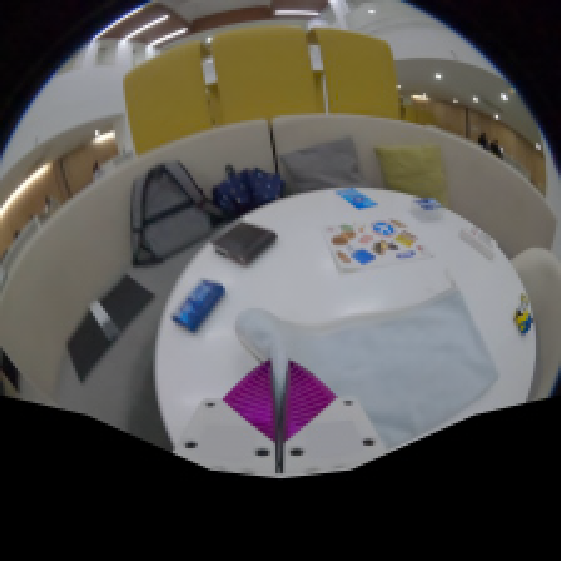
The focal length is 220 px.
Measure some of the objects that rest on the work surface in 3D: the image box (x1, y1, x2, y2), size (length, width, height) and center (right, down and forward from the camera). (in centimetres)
blue packet: [173, 280, 225, 331]; [9.0, 4.6, 2.5]; [-13.1, 4.3, 34.3] cm

